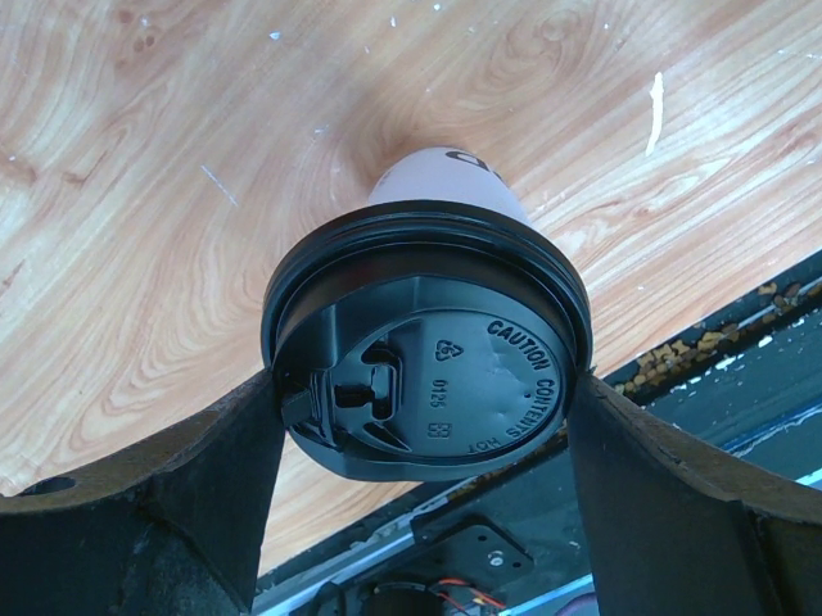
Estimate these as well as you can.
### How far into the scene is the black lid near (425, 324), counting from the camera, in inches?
4.9 inches

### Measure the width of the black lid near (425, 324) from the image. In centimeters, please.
8.2 centimeters

